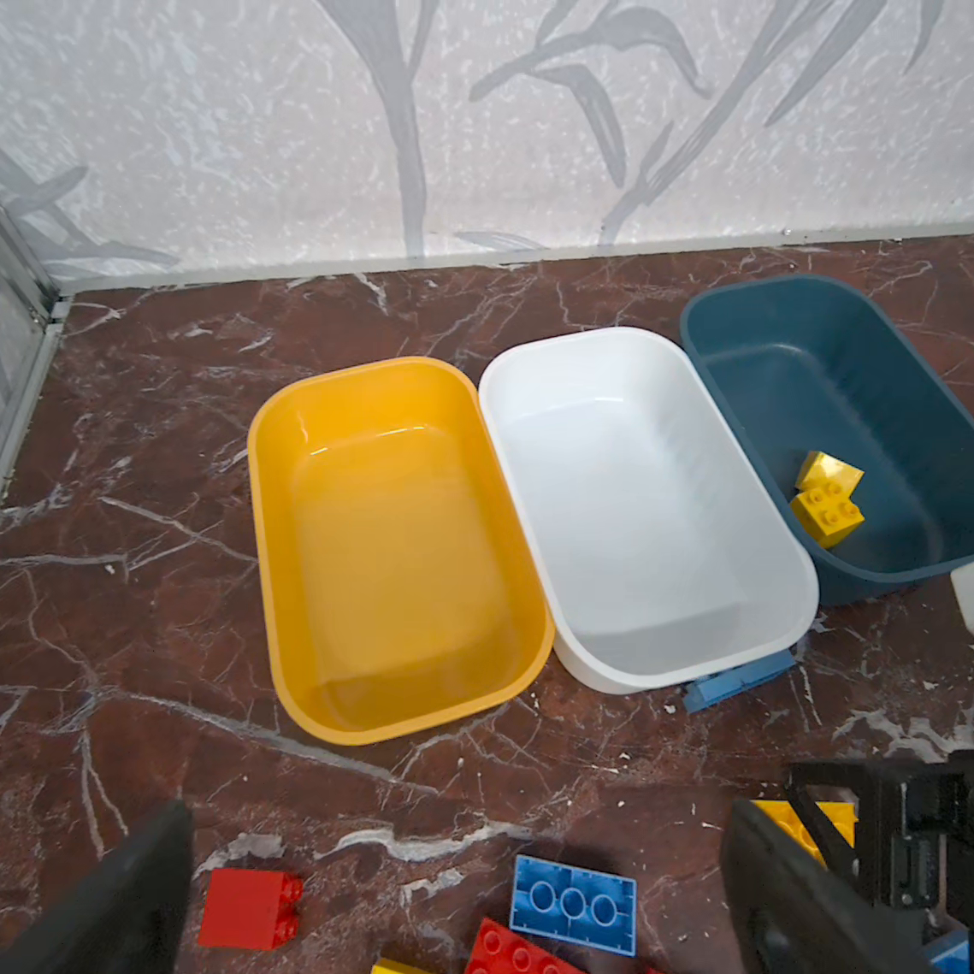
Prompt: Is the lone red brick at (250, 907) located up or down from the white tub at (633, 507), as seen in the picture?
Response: down

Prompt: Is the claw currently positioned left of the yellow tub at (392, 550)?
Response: nope

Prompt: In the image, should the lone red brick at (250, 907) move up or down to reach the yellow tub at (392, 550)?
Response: up

